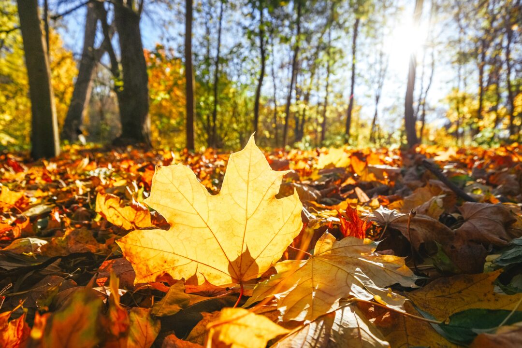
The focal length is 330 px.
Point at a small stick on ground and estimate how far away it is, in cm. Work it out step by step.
Location: (447, 181)
Edges: (422, 160), (475, 201)
Size in pixels = √((475 − 422)² + (201 − 160)²) = 67 px
Actual size ≈ 15.0 cm
Depth = focal length × actual size / size in pixels = 330 × 15.0 / 67 = 73.9 cm
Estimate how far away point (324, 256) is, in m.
0.529
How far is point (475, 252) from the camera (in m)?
0.524
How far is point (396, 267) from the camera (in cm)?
51.9
